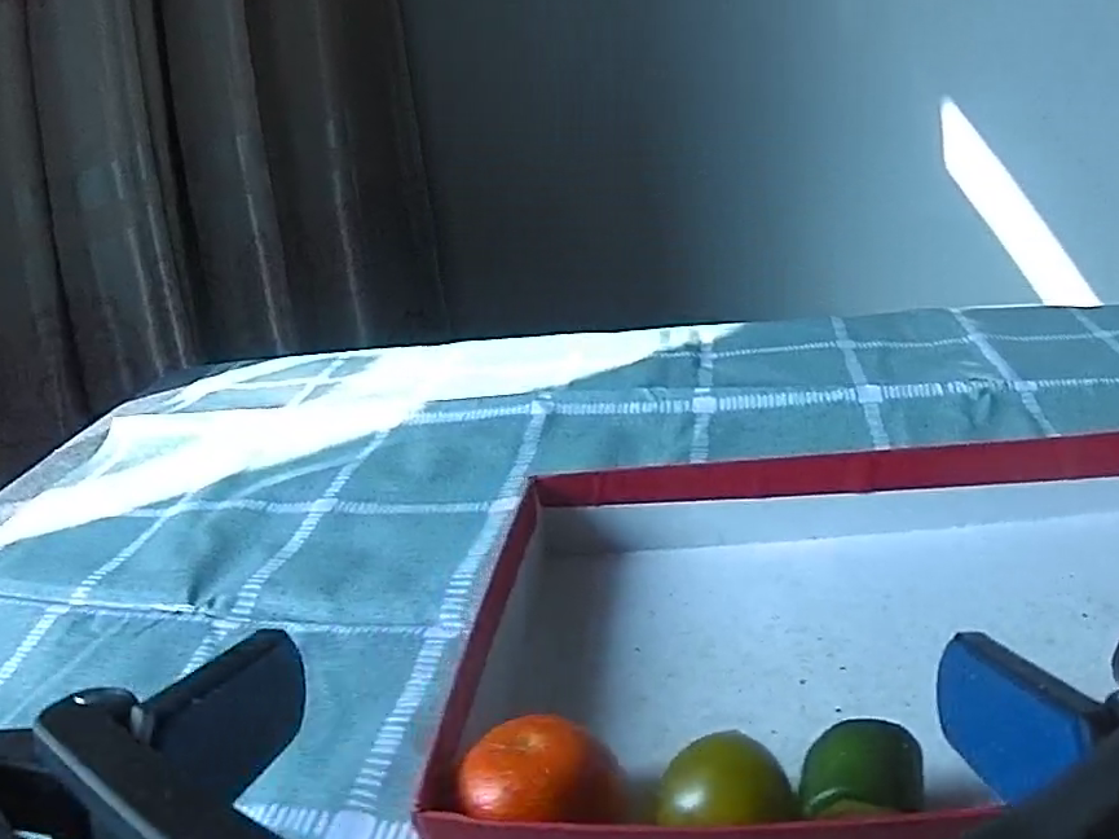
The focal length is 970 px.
1. In the picture, if the orange mandarin at (537, 767) slid a little to the right, would the sideways gap between the orange mandarin at (537, 767) and the green tomato at (725, 780) widen?
no
2. Counting items across the picture from one side, which side, right or left, should you count from for the green tomato at (725, 780) to be counted after the orange mandarin at (537, 767)?
left
